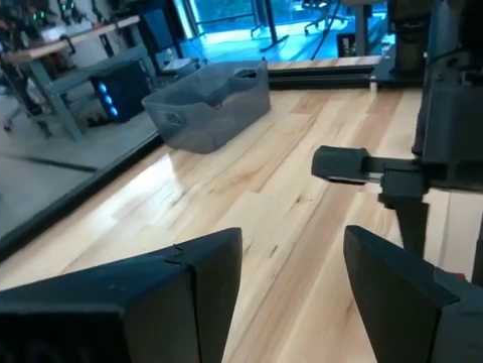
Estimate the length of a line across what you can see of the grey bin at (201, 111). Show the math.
Actual size ≈ 20.5 cm
Edge pixels: (160, 134), (266, 78)
Size in the image = sqrt((266 - 160)^2 + (134 - 78)^2) = 120 px
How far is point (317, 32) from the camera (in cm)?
439.4
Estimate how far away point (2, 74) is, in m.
3.23
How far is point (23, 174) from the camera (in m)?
2.84
